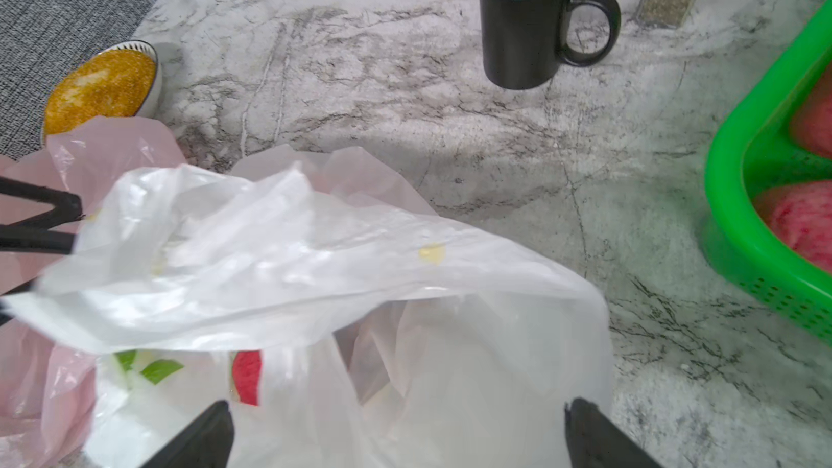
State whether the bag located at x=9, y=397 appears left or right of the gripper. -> left
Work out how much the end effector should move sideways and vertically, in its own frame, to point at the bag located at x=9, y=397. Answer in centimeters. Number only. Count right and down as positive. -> [-35.4, +17.9]
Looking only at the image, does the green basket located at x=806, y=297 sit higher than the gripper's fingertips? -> yes
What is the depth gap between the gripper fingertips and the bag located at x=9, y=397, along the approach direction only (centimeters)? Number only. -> 14.7
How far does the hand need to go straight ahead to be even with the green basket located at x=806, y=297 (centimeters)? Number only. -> 7.6
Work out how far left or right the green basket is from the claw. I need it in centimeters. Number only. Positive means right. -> +20.0
